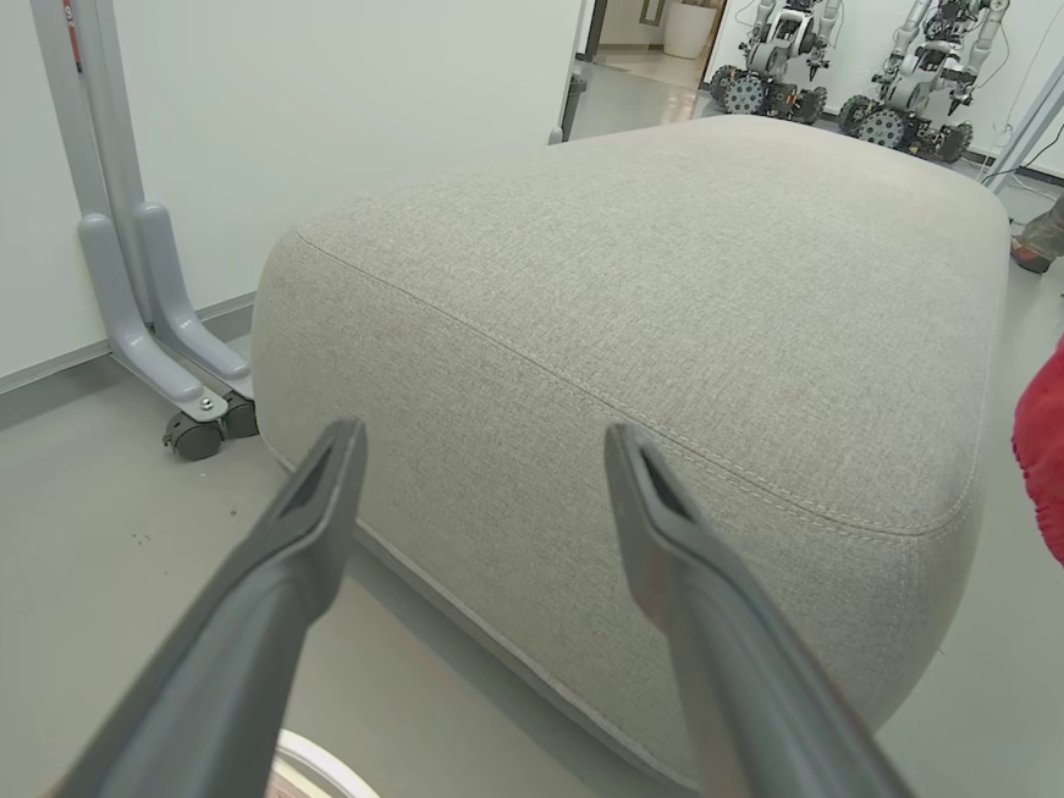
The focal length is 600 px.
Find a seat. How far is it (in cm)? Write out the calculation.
Pixel: (662, 257)
Opposite edges: (257, 401), (978, 479)
Span in pixels = √((978 - 257)² + (479 - 401)²) = 725 px
Actual span ≈ 53.0 cm
Depth = focal length × actual span / span in pixels = 600 × 53.0 / 725 = 43.9 cm
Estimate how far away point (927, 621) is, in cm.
30.3
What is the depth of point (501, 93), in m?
1.142
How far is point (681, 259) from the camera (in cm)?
43.9
